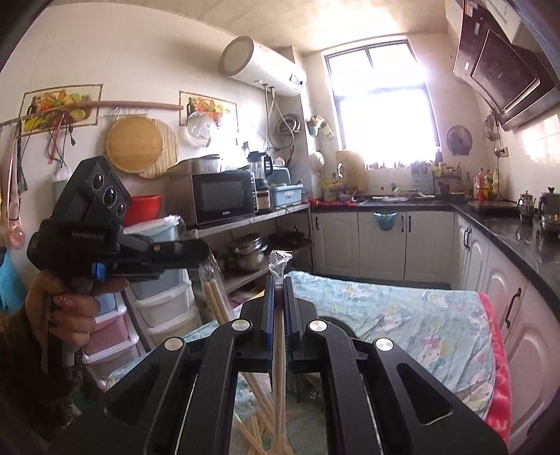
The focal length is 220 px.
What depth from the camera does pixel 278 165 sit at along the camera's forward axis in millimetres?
1930

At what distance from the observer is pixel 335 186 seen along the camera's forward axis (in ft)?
7.041

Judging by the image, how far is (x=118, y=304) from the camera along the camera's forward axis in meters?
0.738

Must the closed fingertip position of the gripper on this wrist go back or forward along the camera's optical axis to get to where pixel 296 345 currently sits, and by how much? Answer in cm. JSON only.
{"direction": "back", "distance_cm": 5.8}

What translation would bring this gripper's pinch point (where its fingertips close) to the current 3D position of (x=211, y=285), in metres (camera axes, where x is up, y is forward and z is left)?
(-0.005, 0.025, 0.052)

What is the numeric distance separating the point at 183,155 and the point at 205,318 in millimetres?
1055

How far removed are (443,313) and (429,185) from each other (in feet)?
5.705

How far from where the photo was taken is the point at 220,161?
1135 millimetres

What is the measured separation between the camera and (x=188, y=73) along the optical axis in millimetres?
1237

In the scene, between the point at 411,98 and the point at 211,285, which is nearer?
the point at 211,285

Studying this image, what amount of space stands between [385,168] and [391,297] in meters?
1.786

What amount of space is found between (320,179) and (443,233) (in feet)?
4.656

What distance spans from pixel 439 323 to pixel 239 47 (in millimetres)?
2103

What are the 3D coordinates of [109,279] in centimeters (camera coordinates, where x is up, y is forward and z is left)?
(-4.6, 15.1, 15.9)

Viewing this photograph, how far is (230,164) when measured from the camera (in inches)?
64.63

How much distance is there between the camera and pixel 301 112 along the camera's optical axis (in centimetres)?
200.9

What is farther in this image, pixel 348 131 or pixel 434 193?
pixel 348 131

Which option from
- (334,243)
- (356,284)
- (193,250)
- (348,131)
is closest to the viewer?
(193,250)

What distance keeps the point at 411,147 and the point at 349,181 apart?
792mm

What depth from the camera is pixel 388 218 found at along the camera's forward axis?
146.2 cm

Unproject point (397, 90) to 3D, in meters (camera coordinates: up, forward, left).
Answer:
(1.529, 1.708, -1.305)

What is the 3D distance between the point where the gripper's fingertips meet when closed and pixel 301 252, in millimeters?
1869

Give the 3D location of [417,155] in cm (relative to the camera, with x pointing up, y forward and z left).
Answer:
(76.1, 176.9, -141.7)

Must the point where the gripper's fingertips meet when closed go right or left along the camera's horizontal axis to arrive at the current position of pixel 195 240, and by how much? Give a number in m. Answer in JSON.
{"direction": "left", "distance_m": 0.065}

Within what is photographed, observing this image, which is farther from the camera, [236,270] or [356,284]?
[236,270]

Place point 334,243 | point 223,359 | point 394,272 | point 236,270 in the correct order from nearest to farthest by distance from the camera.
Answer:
point 223,359 → point 236,270 → point 394,272 → point 334,243

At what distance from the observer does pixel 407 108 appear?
1704 mm
